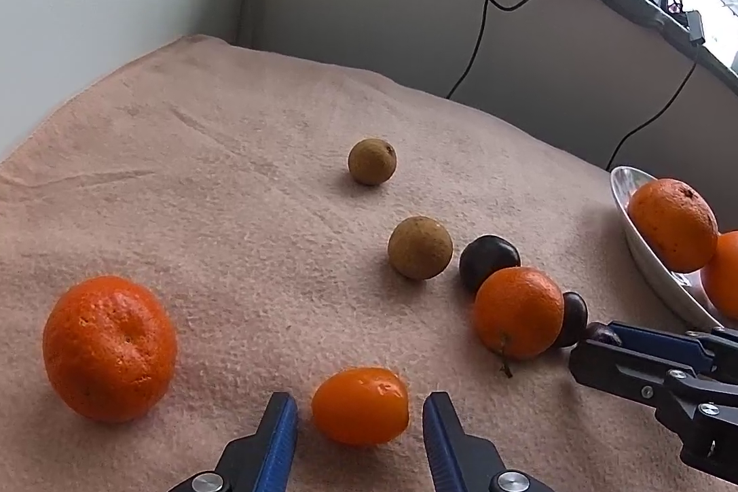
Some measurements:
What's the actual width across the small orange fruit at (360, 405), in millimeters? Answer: 28mm
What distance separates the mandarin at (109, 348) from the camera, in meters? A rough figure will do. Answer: 0.09m
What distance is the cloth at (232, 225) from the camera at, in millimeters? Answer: 169mm
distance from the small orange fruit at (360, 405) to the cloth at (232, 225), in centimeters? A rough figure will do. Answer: 10cm
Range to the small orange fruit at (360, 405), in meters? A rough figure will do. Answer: 0.11m
